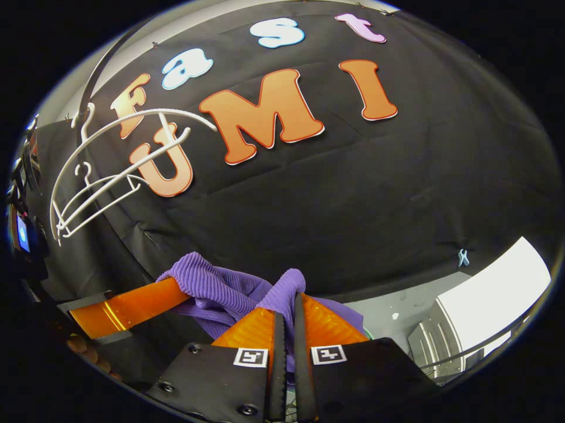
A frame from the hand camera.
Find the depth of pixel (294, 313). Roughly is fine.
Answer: Approx. 0.11 m
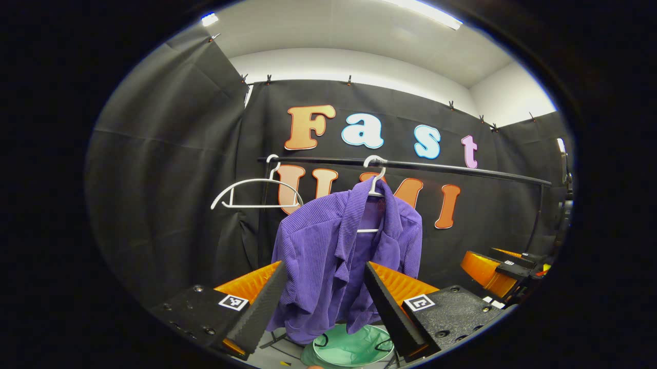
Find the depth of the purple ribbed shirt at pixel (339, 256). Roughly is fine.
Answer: Approx. 0.30 m
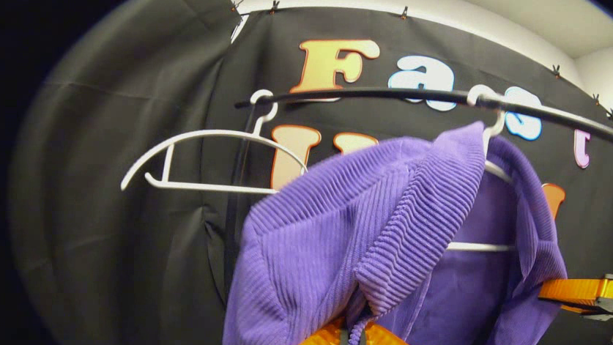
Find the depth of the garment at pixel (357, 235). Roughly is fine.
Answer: Approx. 0.12 m
